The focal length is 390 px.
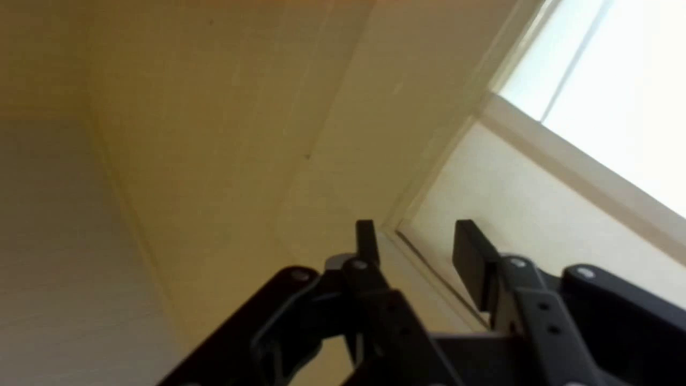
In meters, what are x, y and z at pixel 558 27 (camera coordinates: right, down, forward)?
(0.161, -0.127, 0.298)

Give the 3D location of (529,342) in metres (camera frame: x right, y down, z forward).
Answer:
(0.039, 0.031, 0.084)

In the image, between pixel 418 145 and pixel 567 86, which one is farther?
pixel 418 145

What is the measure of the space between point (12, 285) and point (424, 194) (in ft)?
2.95

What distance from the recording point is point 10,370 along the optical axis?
707 mm

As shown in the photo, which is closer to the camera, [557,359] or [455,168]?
[557,359]

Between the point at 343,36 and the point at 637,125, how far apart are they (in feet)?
1.00

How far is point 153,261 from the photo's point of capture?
1035mm

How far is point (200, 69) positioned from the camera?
2.376 feet

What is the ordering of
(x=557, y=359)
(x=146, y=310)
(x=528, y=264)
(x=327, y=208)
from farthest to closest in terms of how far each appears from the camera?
1. (x=146, y=310)
2. (x=327, y=208)
3. (x=528, y=264)
4. (x=557, y=359)

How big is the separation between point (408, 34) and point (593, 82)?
0.17 metres

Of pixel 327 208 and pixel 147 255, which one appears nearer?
pixel 327 208

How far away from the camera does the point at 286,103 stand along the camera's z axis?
548 millimetres

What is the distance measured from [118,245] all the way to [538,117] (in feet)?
3.42

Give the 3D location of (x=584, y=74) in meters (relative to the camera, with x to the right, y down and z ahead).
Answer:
(0.177, -0.090, 0.292)

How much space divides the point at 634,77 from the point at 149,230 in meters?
1.08

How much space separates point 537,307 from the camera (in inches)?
3.75

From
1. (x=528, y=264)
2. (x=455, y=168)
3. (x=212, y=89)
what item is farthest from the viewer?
(x=212, y=89)

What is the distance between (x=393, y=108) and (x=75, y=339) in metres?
0.81

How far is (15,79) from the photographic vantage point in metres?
1.10

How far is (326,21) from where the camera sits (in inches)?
18.53

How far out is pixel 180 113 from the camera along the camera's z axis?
0.82 metres

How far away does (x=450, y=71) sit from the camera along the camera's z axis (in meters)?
0.36
